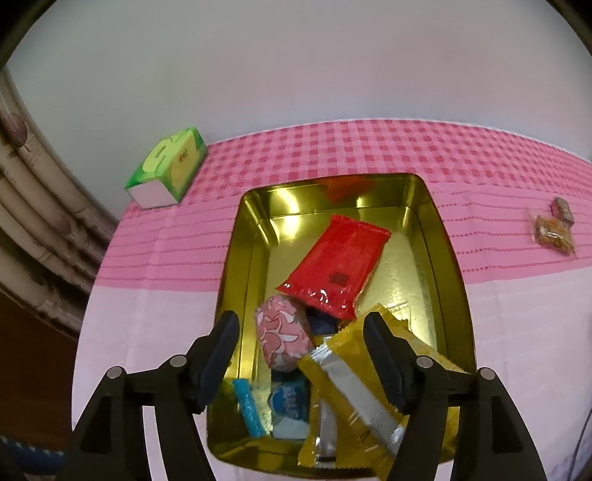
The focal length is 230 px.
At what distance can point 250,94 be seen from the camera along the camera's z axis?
1.069ft

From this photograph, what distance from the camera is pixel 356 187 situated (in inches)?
8.31

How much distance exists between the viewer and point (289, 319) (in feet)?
0.471

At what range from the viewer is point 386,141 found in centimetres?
30.0

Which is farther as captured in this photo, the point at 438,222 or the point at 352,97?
the point at 352,97

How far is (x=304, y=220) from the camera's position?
0.242 metres

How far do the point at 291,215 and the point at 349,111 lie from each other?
23.0 centimetres

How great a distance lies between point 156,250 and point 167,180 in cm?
10.0

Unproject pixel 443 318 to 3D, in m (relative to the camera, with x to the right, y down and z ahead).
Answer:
(0.121, 0.063, 0.157)

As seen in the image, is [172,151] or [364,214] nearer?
[364,214]

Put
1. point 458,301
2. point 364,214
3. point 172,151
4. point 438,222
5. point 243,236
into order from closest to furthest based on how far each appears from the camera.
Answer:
point 458,301
point 438,222
point 243,236
point 364,214
point 172,151

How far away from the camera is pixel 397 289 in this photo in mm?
182

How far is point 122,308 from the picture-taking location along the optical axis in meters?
0.235

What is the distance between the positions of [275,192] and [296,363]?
0.505 feet

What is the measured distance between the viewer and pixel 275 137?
14.14 inches

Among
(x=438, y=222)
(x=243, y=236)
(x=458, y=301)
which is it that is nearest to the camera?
(x=458, y=301)

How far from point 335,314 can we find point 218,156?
33.2cm

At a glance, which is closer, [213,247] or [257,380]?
[257,380]

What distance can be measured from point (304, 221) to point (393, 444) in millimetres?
208

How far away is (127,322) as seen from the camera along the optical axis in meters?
0.221

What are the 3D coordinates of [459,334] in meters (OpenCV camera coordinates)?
(0.114, 0.064, 0.124)

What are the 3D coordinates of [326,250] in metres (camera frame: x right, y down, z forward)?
(0.025, 0.009, 0.192)

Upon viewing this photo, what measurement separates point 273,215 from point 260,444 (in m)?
0.219
